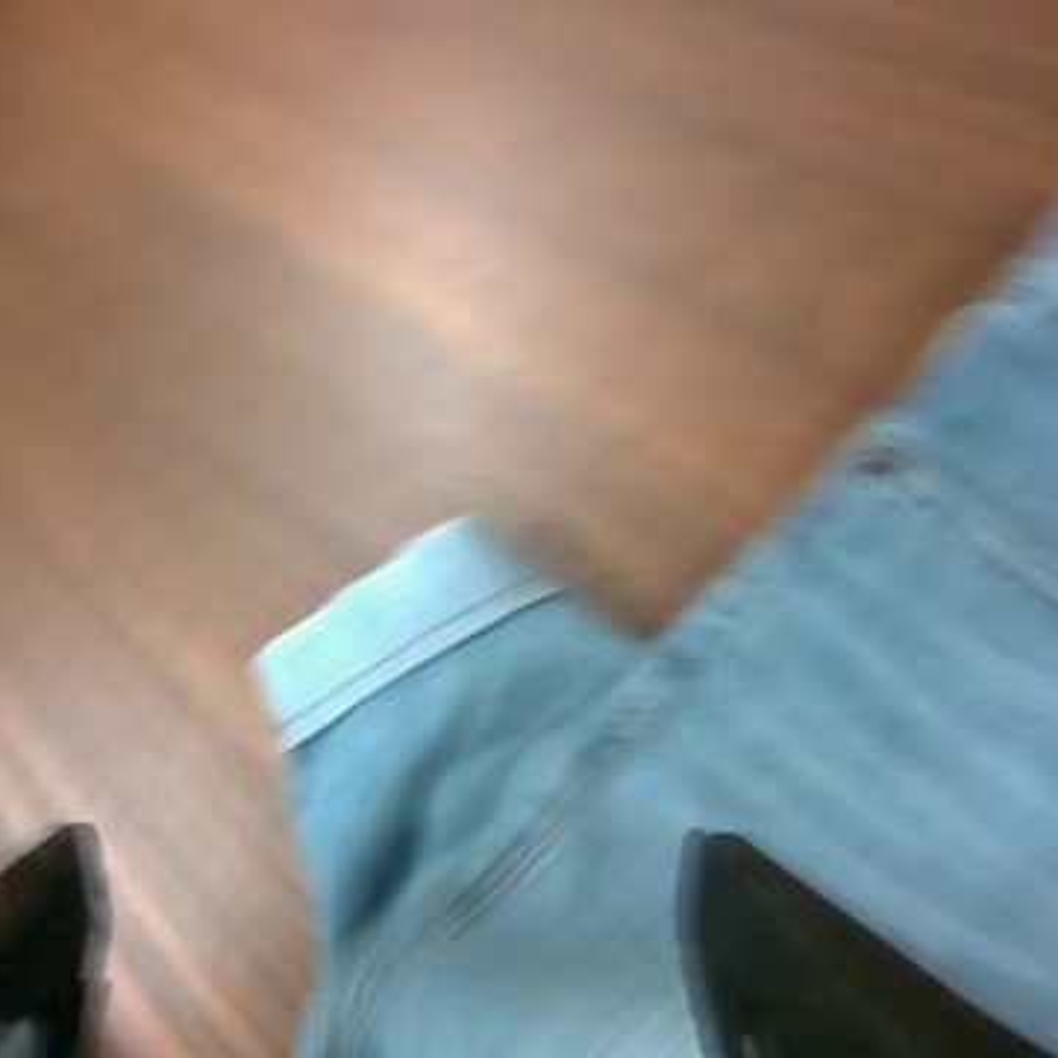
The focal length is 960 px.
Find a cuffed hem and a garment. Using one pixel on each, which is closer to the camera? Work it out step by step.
Cuffed hem: at (454, 583), depth: about 28.5 cm
Garment: at (1000, 692), depth: about 24.9 cm
Compare the depths: 24.9 < 28.5
Closer: garment
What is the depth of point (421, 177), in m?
0.35
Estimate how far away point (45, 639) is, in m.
0.36
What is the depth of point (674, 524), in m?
0.29
